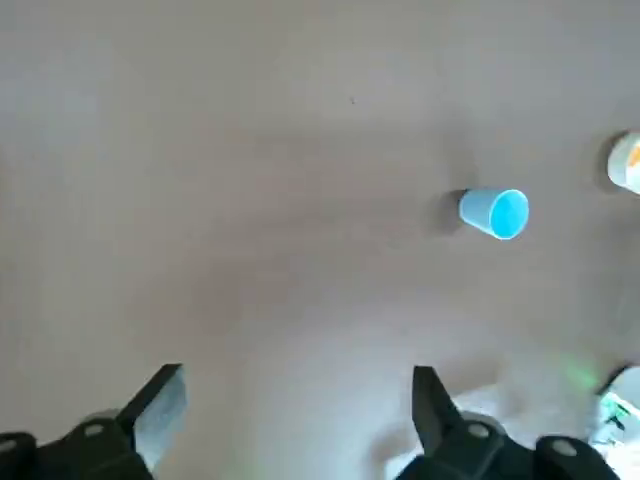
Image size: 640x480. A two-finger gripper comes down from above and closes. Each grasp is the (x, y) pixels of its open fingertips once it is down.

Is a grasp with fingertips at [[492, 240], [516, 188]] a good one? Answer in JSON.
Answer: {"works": true}

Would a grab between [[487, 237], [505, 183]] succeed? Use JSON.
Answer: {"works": true}

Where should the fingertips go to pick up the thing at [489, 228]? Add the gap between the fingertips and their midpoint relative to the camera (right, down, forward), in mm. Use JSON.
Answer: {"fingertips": [[484, 237], [505, 182]], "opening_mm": 90, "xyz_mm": [271, -54, 605]}

